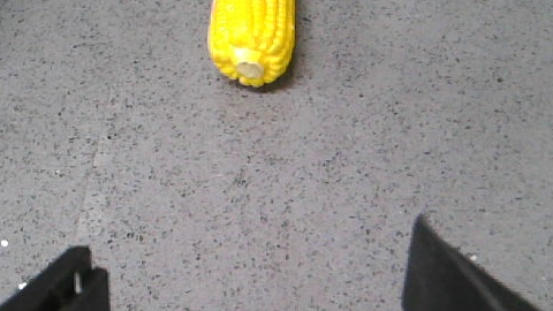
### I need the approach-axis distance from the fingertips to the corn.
In the pointing direction, the distance still to close between the jaws and the corn is 22.8 cm.

